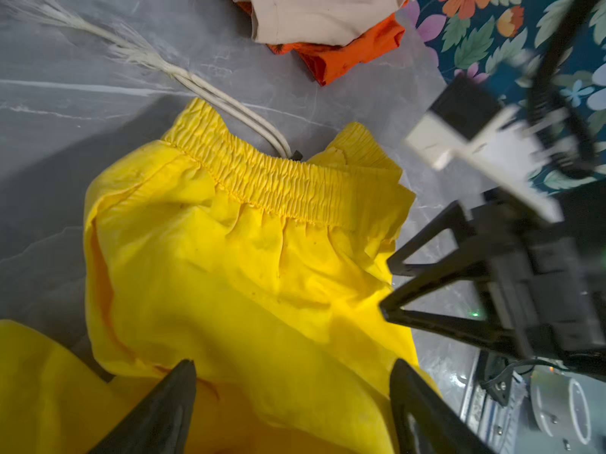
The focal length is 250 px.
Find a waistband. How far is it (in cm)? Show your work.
Location: (351, 194)
Opposite edges: (164, 141), (400, 185)
Span in the image = sqrt((400 - 164)^2 + (185 - 141)^2) = 240 px
True span: about 19.3 cm
Depth = focal length * true span / span in the image = 250 * 19.3 / 240 = 20.1 cm
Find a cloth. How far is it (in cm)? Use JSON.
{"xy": [239, 246], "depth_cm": 18.2}
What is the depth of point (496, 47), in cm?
44.0
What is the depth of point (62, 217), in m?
0.157
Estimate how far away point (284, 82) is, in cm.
26.4
